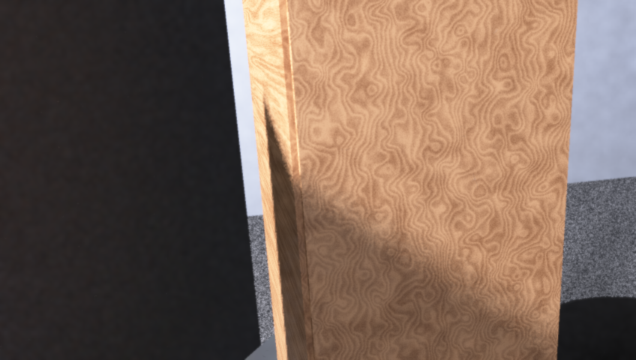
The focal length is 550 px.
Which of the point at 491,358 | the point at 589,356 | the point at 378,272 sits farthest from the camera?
the point at 589,356

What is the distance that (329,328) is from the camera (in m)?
0.309

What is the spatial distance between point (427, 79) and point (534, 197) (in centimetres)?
9.6

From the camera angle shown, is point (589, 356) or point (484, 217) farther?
point (589, 356)

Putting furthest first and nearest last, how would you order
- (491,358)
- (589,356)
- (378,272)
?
(589,356)
(491,358)
(378,272)

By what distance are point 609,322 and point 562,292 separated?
2.109 meters

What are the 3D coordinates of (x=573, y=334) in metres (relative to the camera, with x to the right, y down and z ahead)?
(0.266, 0.161, 0.572)

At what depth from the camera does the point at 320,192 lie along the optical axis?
0.287 meters

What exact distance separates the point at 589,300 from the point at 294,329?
13.93 inches

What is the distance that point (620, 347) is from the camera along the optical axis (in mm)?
578

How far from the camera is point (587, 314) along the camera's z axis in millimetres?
571

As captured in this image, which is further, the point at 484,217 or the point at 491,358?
the point at 491,358

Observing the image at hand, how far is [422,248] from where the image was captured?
308mm

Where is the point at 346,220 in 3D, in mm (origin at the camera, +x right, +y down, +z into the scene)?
(15, 21, 294)

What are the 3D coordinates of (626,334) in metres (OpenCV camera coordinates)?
(0.322, 0.161, 0.573)

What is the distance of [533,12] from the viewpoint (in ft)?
0.936

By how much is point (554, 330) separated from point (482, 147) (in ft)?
0.431

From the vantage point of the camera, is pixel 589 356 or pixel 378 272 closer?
pixel 378 272

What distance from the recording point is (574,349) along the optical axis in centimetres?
57.8

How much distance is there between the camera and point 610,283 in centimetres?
253.3

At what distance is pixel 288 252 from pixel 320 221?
7.0 centimetres

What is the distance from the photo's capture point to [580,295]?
8.045 ft

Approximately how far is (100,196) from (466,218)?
0.471m
